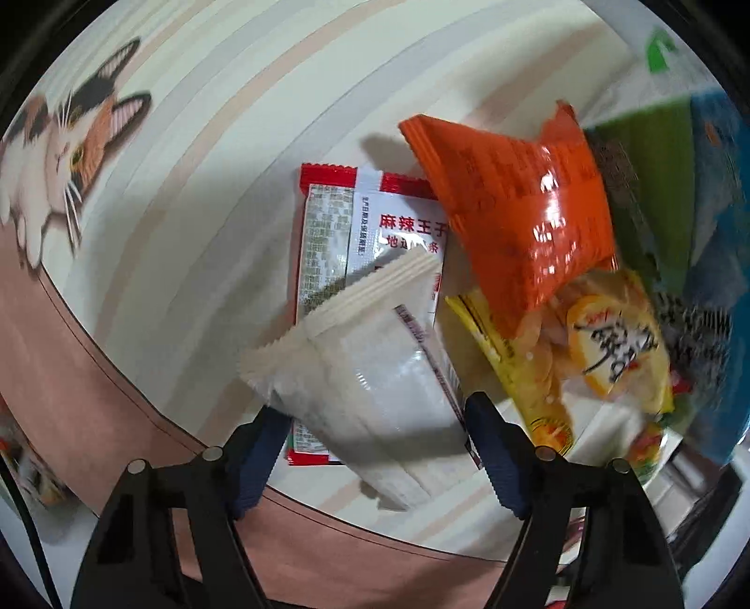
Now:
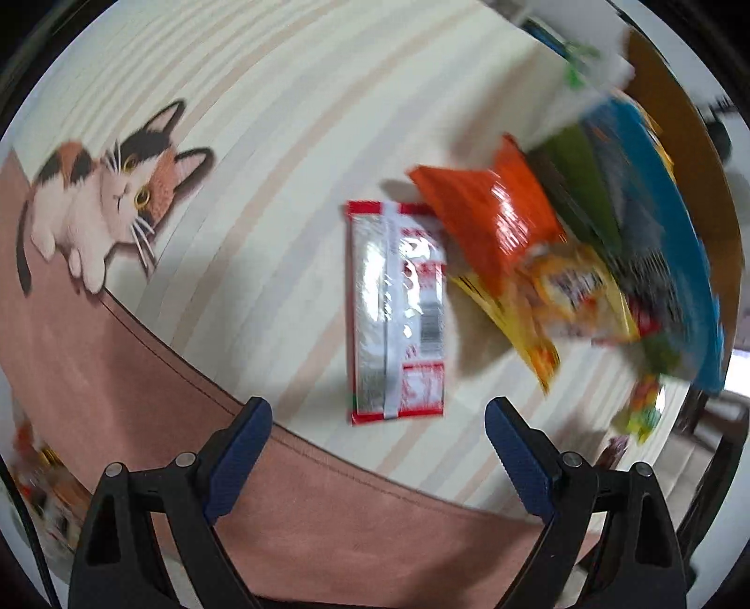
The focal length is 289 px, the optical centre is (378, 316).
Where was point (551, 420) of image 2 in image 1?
hidden
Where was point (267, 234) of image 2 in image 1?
[192, 206]
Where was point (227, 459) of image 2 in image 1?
on the gripper
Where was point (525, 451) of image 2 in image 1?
on the gripper
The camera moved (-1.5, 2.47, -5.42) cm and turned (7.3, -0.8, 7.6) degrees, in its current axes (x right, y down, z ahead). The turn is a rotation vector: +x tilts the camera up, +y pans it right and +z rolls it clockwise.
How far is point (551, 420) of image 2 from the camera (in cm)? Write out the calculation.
In image 1: hidden, so can't triangulate
Estimated depth ≈ 19.4 cm
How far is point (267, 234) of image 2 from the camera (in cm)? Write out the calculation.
In image 1: (192, 206)
Lens distortion: too large to triangulate
Estimated depth ≈ 15.3 cm
